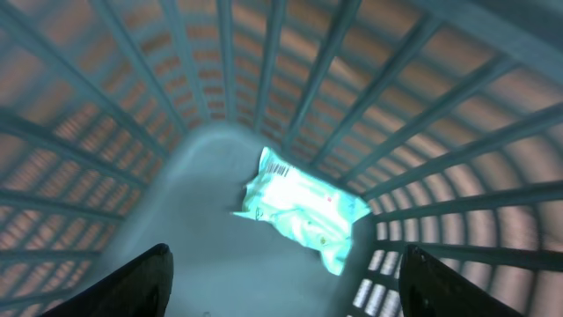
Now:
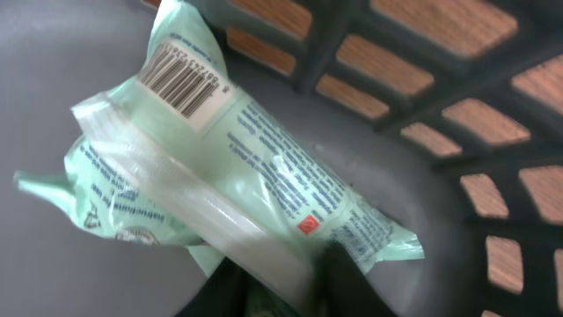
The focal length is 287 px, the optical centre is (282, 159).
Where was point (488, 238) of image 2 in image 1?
[377, 222]
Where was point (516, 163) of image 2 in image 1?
[377, 193]
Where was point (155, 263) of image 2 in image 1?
[254, 228]
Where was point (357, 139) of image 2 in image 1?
[332, 185]
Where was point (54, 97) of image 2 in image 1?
[221, 163]
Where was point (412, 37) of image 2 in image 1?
[343, 158]
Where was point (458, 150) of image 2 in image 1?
[364, 189]
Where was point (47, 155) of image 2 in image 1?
[217, 184]
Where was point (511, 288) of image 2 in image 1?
[382, 237]
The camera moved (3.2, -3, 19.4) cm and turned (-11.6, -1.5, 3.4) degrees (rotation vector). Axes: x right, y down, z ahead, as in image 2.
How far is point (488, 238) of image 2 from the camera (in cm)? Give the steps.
Same point in image 1: (377, 222)
Lens distortion: small
With the camera's turn undone = (377, 222) rotated by (11.6, 1.5, -3.4) degrees = (385, 157)
Shift in x = 385 − 488 = -103 px
Pixels from centre = 385 − 282 = 103 px
Depth = (focal length × move right − pixels from centre × move ahead) / shift = (287 × 3.2 − 103 × 19.4) / (-103) = (918.4 − 1998.2) / (-103) = -1079.8 / (-103) = 10.5 cm
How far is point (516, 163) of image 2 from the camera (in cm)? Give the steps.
Same point in image 1: (377, 193)
Lens distortion: small
With the camera's turn undone = (377, 193) rotated by (11.6, 1.5, -3.4) degrees = (385, 129)
Shift in x = 385 − 516 = -131 px
Pixels from centre = 385 − 282 = 103 px
Depth = (focal length × move right − pixels from centre × move ahead) / shift = (287 × 3.2 − 103 × 19.4) / (-131) = (918.4 − 1998.2) / (-131) = -1079.8 / (-131) = 8.2 cm
